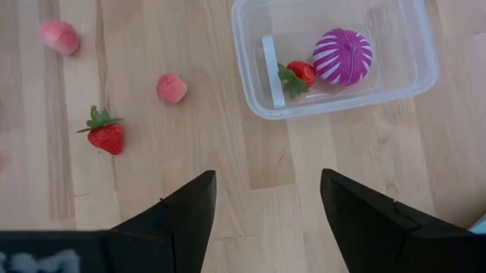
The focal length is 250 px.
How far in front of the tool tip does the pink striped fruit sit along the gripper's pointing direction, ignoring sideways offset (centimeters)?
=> Approx. 14.4 cm.
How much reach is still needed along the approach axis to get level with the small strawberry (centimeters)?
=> I'd say 14.9 cm.
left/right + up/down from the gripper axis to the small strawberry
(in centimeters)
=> That's 4.2 cm to the right and 2.9 cm up.
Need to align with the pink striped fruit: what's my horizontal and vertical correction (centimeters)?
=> 8.2 cm to the right and 4.7 cm up, roughly.
